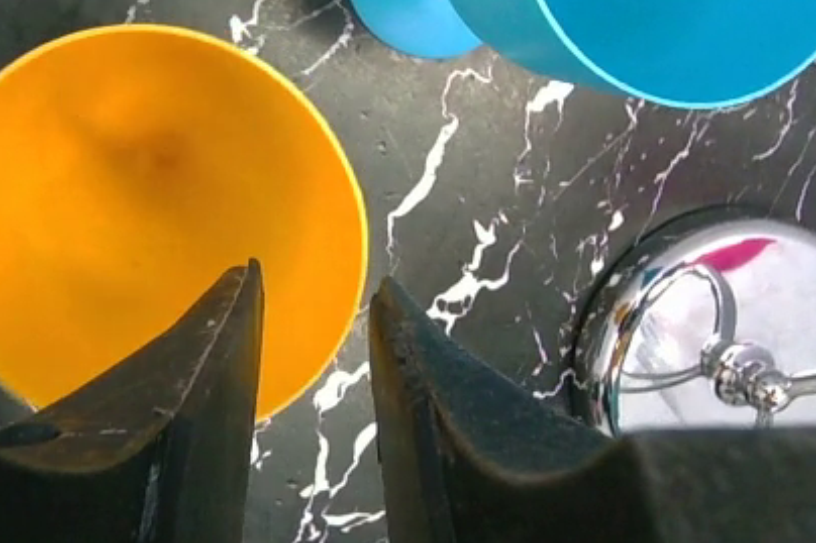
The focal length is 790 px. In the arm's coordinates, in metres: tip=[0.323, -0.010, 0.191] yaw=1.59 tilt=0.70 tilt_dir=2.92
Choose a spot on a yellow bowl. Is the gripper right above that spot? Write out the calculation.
Yellow bowl: at (132, 160)
Going straight down, the gripper lands at: (281, 231)
Gap right in the image ≈ -0.037 m
Gap up in the image ≈ 0.009 m
Image right, in the arm's axes = (cos(yaw), sin(yaw)) = (cos(1.59), sin(1.59)) = (-0.019, 1.000)
Image up, in the arm's axes = (-sin(yaw), cos(yaw)) = (-1.000, -0.019)
Move = gap right * image right + gap up * image up = -0.037 * (-0.019, 1.000) + 0.009 * (-1.000, -0.019) = (-0.008, -0.037) m
Target = tip + move = (0.323, -0.010) + (-0.008, -0.037) = (0.315, -0.047) m
Length of the move = sqrt((-0.008)^2 + (-0.037)^2) = 0.038 m
Lined up (within 0.02 m)? 0.038 >= 0.02, so no
